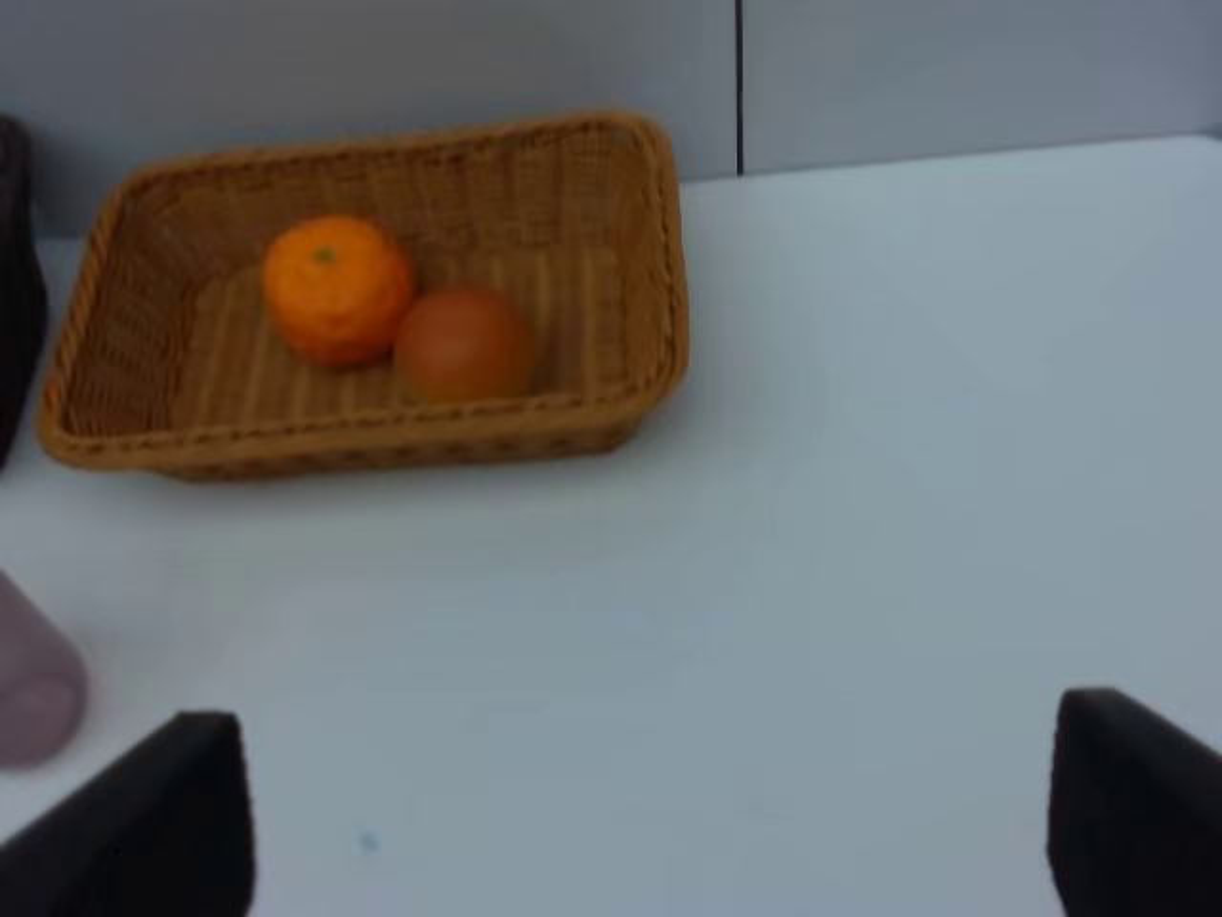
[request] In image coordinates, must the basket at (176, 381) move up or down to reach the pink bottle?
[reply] down
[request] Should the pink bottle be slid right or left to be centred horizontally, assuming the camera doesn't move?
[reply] right
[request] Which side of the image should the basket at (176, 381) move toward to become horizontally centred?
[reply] right
